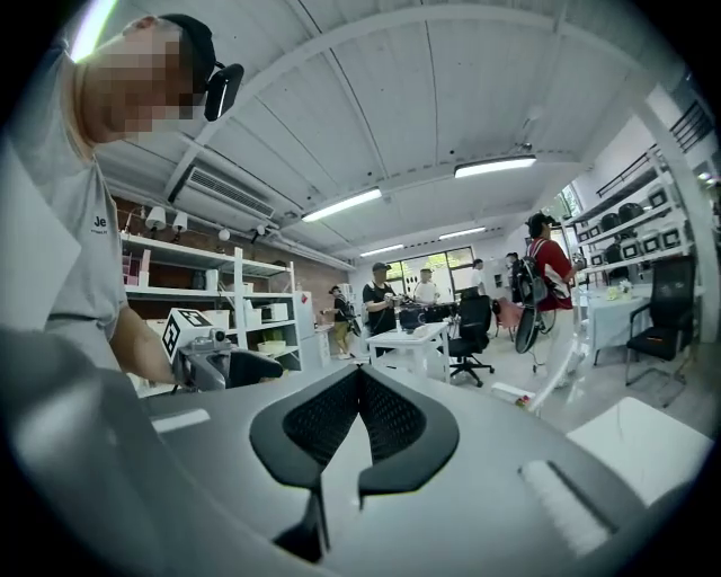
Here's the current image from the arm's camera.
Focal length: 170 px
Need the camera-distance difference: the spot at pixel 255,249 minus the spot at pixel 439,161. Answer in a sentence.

Measured from the camera, the spot at pixel 255,249 sits behind the spot at pixel 439,161 by 0.85 m.

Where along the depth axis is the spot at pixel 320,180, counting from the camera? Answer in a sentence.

The spot at pixel 320,180 is at a depth of 2.21 m.

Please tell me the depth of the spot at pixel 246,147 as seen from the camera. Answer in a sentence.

The range from the camera to the spot at pixel 246,147 is 1.36 m.

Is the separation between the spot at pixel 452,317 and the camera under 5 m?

yes

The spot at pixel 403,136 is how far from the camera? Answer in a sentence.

The scene depth at the spot at pixel 403,136 is 1.60 m.

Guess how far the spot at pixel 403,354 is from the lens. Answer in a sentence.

The spot at pixel 403,354 appears at a camera distance of 1.67 m.

